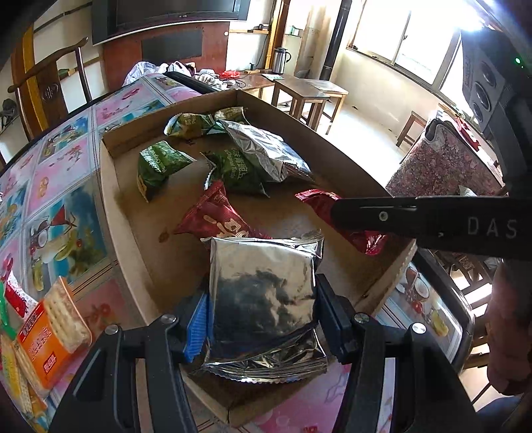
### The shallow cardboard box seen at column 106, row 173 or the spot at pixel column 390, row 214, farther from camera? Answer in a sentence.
That's the shallow cardboard box seen at column 106, row 173.

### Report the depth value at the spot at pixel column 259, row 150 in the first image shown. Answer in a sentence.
Its depth is about 15.8 centimeters.

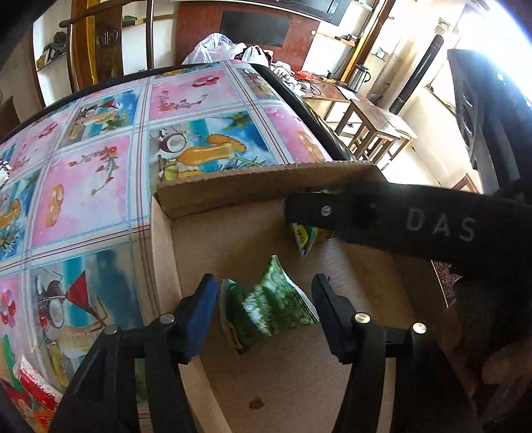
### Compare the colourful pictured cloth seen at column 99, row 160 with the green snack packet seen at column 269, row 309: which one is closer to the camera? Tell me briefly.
the green snack packet

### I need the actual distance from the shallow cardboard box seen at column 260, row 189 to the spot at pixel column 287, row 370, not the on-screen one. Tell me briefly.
Around 13.9 centimeters, point to point.

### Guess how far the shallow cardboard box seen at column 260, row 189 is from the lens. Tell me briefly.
About 16.3 centimeters.

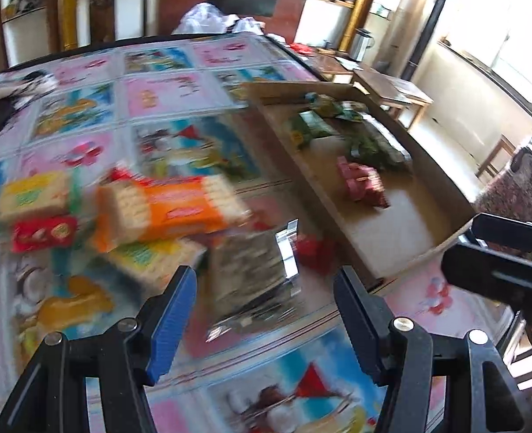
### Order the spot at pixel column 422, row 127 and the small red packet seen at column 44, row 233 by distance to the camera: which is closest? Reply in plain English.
Looks like the small red packet seen at column 44, row 233.

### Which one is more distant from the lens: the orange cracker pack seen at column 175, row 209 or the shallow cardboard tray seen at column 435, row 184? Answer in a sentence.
The shallow cardboard tray is more distant.

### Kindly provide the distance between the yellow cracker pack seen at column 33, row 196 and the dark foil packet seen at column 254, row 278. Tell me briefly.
About 21.7 centimeters.

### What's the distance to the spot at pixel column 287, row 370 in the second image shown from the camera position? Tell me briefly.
Roughly 11.6 centimeters from the viewpoint.

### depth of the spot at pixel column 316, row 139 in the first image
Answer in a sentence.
I'd estimate 20.2 centimeters.

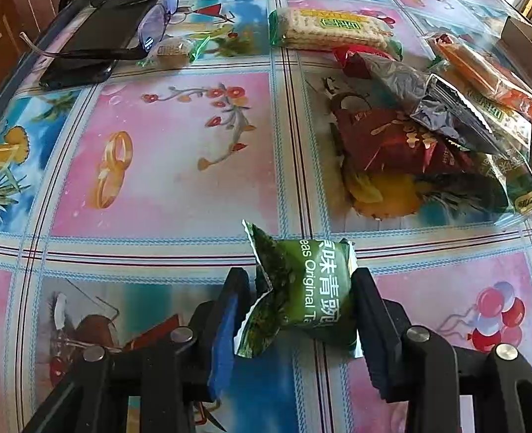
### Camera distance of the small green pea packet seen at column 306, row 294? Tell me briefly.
Approximately 10.0 centimeters.

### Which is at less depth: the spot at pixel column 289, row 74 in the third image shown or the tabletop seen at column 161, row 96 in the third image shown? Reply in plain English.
The tabletop seen at column 161, row 96 in the third image shown, it seems.

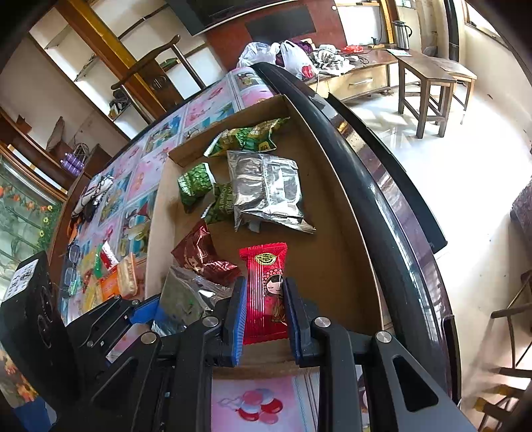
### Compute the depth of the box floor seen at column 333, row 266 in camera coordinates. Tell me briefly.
Estimated at 15.6 centimeters.

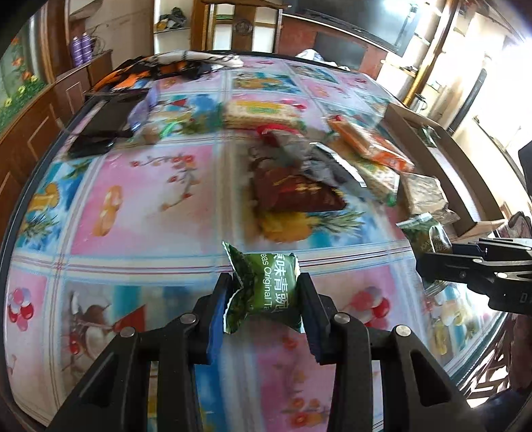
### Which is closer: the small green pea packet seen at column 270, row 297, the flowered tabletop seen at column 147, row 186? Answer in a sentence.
The small green pea packet is the nearer one.

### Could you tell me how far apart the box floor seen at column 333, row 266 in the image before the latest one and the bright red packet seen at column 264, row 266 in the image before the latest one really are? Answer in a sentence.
My estimate is 6.0 centimeters.

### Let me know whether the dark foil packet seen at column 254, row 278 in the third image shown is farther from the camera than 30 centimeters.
no

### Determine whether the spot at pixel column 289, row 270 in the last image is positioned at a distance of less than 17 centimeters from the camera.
yes

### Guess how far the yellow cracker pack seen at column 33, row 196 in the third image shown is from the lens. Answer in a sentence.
It's about 18.5 centimeters away.

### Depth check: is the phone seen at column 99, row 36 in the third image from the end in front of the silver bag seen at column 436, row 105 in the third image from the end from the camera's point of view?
no

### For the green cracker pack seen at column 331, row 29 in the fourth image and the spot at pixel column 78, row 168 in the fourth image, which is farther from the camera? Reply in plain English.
The green cracker pack seen at column 331, row 29 in the fourth image, I'd say.

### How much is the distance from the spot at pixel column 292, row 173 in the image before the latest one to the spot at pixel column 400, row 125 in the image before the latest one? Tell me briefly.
About 144.8 centimeters apart.

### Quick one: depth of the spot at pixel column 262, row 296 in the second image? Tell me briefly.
Somewhere near 10.8 centimeters.

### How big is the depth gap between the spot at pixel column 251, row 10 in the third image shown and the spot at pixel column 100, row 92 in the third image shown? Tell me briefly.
Something like 109.9 centimeters.

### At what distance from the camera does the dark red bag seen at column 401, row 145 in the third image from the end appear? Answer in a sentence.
The camera is 13.8 centimeters from the dark red bag seen at column 401, row 145 in the third image from the end.

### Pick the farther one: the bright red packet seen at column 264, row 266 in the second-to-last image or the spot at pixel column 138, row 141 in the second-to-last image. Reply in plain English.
The spot at pixel column 138, row 141 in the second-to-last image, by depth.

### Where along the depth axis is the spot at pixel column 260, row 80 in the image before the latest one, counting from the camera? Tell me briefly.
Around 36.7 centimeters.

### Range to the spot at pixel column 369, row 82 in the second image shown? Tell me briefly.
Maybe 160.0 centimeters.

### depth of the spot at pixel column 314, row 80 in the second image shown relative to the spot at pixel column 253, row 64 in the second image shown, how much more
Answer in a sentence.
The gap is 108.2 centimeters.

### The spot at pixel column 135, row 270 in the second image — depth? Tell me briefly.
About 13.1 centimeters.

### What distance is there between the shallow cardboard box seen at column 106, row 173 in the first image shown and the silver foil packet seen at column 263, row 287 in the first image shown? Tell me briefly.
Just about 19.1 centimeters.

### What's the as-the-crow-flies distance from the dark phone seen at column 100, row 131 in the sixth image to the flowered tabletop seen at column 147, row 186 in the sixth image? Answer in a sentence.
It's about 12.1 centimeters.

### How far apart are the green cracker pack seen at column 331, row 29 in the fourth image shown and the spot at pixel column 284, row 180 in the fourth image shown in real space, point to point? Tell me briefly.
About 13.8 centimeters apart.

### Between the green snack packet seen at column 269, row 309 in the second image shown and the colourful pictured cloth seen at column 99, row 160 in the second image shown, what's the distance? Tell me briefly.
~23.1 centimeters

